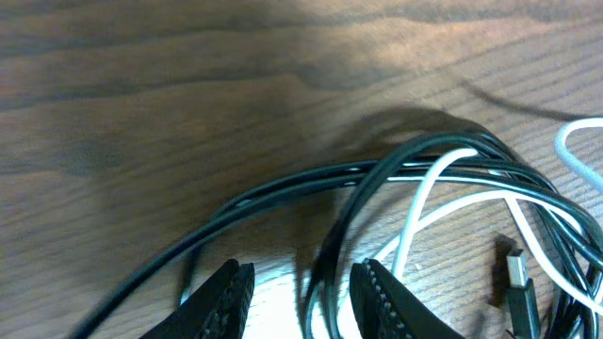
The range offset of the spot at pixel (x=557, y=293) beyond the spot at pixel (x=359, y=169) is 2cm.
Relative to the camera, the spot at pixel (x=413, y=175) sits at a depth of 11cm.
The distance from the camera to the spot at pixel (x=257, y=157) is 10cm.
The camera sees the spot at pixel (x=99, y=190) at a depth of 10cm.
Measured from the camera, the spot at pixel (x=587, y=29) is 12cm away.
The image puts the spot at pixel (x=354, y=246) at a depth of 11cm.
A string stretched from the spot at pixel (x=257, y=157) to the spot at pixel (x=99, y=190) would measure 5cm.
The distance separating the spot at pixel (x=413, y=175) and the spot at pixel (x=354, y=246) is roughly 3cm.
